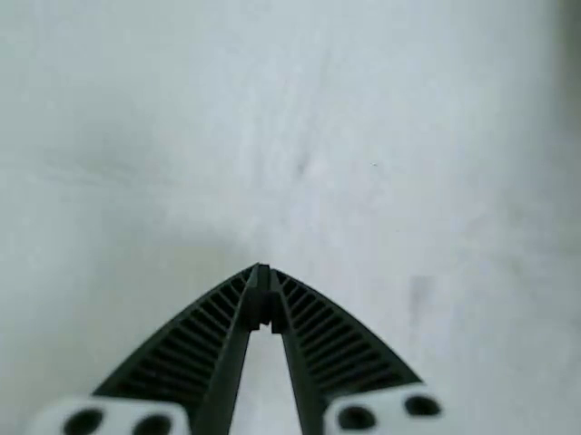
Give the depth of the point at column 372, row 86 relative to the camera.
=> Approximately 0.188m.
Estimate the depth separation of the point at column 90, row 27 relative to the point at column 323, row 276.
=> Approximately 0.065m.
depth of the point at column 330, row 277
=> Approximately 0.161m.
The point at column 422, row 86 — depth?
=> Approximately 0.184m.
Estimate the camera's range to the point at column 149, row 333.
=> Approximately 0.163m.
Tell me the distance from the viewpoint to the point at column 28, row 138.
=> Approximately 0.206m.
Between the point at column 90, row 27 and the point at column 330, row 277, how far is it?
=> Approximately 0.191m.
